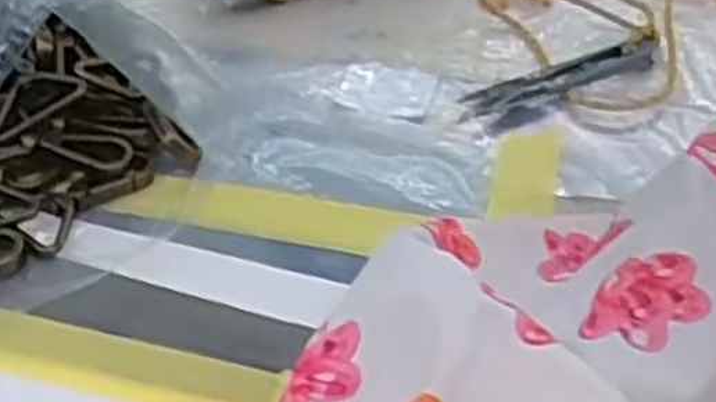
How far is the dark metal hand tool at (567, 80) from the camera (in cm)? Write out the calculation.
Edge pixels: (460, 119), (658, 47)
Physical size parallel to the image plane ≈ 9.2 cm
Size in the image = sqrt((658 - 460)^2 + (119 - 47)^2) = 211 px
Focal length ≈ 1040 px
Depth = focal length * physical size / size in the image = 1040 * 9.2 / 211 = 45.3 cm
